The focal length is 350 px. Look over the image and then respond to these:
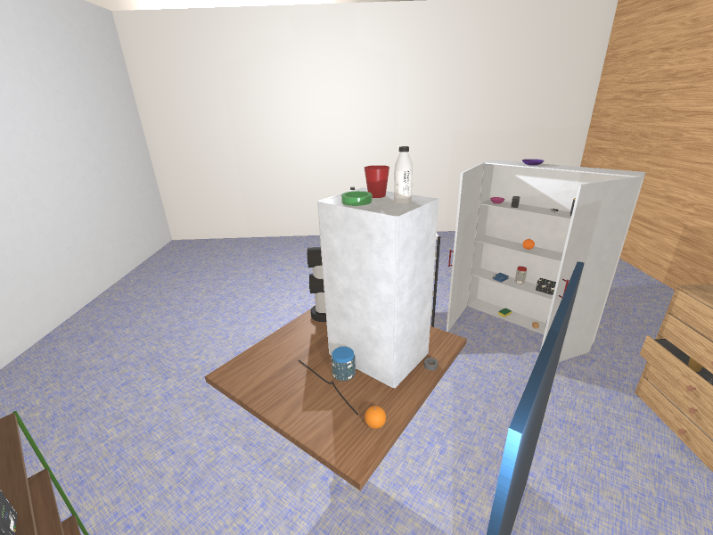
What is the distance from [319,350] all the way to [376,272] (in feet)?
1.694

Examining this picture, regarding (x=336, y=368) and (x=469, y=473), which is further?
(x=469, y=473)

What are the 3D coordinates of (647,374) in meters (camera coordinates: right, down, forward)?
(1.591, 0.587, 1.935)

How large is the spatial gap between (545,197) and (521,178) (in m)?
0.207

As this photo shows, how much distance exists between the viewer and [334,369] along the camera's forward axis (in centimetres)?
126.6

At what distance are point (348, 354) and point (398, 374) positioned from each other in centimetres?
18.9

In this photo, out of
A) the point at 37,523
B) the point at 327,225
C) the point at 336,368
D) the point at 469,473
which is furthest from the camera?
the point at 469,473

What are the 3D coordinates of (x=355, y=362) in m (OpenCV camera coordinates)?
(-0.005, 0.344, 1.284)

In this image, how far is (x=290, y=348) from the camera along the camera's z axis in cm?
146.2

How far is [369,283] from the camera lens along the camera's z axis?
1.136 meters

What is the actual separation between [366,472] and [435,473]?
85.1 cm

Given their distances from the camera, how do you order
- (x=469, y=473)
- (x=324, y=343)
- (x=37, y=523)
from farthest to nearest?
(x=469, y=473), (x=324, y=343), (x=37, y=523)

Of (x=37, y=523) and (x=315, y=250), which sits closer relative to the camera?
(x=37, y=523)

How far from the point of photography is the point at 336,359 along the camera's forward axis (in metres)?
1.244

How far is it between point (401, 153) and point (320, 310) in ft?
2.766

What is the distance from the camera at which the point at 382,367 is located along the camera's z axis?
1.237 metres

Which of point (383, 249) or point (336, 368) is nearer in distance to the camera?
point (383, 249)

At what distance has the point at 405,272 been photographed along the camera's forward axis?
1.088 metres

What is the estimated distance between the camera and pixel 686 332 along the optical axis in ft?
5.561

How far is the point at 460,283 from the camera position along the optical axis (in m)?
2.623

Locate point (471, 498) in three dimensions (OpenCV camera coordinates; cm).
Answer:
(49.8, 99.7, 152.7)

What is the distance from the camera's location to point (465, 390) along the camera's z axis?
2.094 metres

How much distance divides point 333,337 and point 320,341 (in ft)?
0.516
